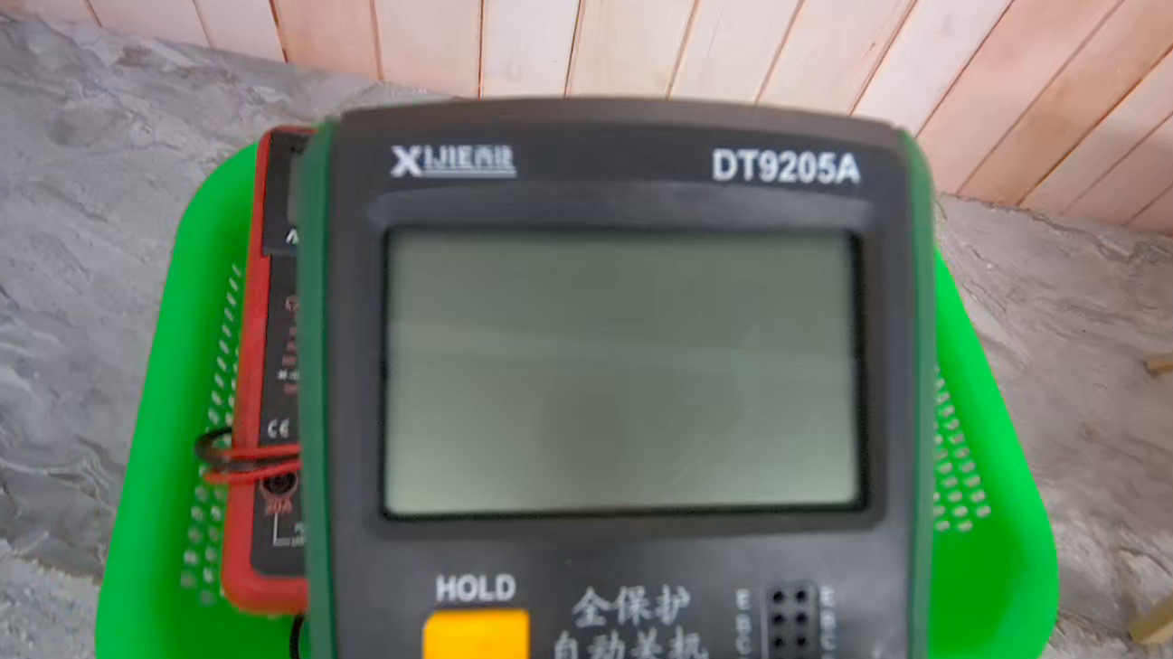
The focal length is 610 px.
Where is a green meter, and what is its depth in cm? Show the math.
Location: (617, 298)
Edges: (306, 505), (931, 505)
Size in the image = 931 - 306 = 625 px
Actual size ≈ 7.2 cm
Distance = focal length * actual size / size in the image = 610 * 7.2 / 625 = 7.0 cm
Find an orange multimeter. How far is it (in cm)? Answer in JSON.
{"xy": [267, 532], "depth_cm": 19.7}
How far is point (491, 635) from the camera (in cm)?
6.6
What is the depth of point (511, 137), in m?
0.069
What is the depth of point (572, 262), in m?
0.070
